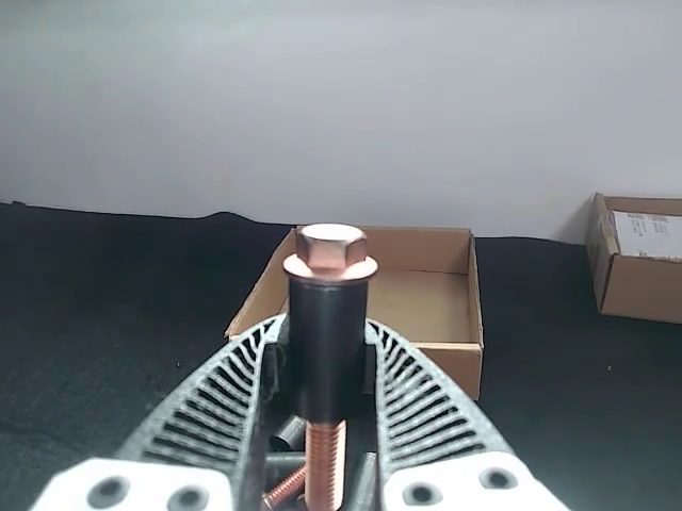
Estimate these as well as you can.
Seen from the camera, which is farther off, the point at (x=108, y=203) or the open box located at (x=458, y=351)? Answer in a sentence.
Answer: Ranking the point at (x=108, y=203) and the open box located at (x=458, y=351) by depth, the farther comes out as the point at (x=108, y=203).
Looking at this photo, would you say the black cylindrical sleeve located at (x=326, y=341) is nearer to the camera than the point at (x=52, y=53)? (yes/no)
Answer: yes
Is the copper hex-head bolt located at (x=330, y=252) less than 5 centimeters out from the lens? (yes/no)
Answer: no
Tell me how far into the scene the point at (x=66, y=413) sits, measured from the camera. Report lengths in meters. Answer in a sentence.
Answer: The point at (x=66, y=413) is at a depth of 0.320 meters.
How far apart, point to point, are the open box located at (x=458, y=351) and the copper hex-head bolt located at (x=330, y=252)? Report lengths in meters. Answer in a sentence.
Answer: The copper hex-head bolt located at (x=330, y=252) lies at a distance from the open box located at (x=458, y=351) of about 0.187 meters.
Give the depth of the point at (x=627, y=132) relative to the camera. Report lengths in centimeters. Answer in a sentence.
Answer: From the lens, the point at (x=627, y=132) is about 39.7 centimeters away.
